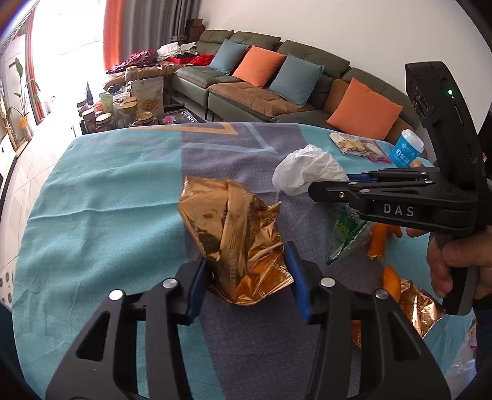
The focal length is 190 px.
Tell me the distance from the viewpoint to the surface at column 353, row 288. 0.121 m
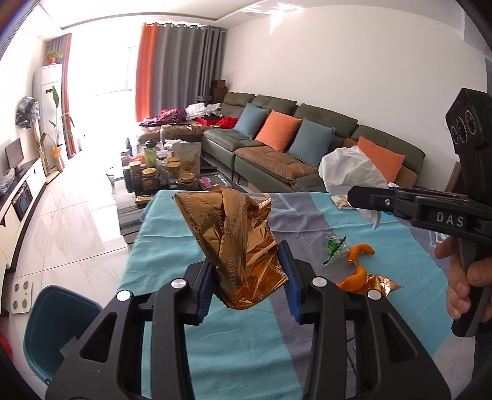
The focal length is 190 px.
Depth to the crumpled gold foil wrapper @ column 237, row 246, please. 0.097 m
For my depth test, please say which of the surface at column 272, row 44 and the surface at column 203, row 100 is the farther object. the surface at column 203, row 100
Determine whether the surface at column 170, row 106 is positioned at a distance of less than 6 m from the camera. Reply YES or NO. YES
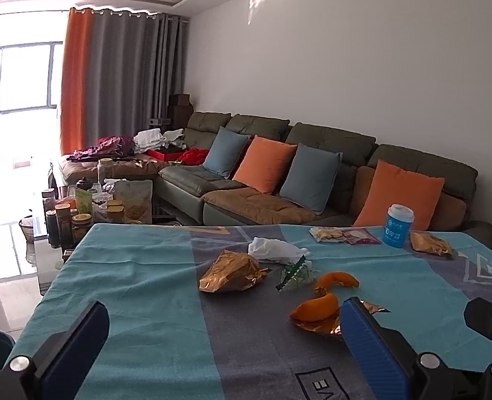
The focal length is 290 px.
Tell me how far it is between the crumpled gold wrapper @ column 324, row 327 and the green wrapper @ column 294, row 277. 0.090 m
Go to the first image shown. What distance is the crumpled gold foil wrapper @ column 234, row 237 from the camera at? 0.100 m
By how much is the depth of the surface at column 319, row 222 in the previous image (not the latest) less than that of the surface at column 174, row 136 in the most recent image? 2.824 m
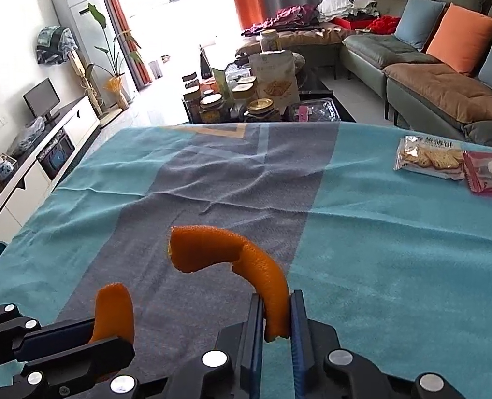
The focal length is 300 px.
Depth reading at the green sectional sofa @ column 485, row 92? 0.935 m
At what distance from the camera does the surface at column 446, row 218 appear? 0.178 m
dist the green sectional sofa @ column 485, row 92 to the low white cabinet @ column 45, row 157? 2.735 m
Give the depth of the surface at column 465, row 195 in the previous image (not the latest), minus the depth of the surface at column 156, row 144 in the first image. 1.079 m
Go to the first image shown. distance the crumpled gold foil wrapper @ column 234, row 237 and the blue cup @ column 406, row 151 0.373 m
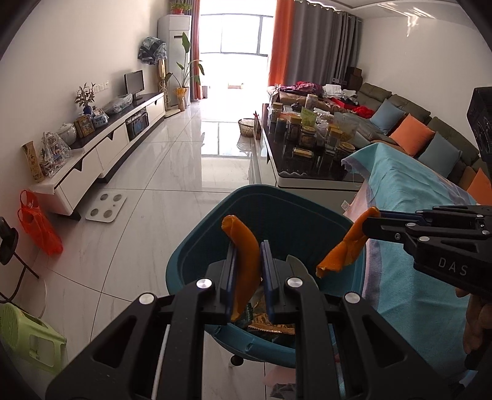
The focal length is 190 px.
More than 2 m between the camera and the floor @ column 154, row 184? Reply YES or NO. NO
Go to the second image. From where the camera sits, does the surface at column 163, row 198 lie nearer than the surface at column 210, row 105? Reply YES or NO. YES
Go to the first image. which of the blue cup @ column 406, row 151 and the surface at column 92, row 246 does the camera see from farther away the blue cup @ column 406, row 151
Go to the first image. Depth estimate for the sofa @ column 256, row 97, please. 1.180 m
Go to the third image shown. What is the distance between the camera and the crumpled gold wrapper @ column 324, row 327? 0.279 m
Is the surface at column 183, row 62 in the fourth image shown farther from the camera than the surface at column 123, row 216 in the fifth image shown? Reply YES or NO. YES
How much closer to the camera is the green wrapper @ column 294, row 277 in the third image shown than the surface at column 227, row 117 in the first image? 1.018 m
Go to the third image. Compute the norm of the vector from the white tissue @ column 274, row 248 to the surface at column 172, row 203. 1.987 m
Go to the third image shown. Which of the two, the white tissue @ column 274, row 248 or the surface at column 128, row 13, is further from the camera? the surface at column 128, row 13
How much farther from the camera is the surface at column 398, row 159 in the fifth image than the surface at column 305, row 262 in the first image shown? 0.201 m
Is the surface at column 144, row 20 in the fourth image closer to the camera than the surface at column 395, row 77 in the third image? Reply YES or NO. NO
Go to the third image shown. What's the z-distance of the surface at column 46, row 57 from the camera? 3.048 m
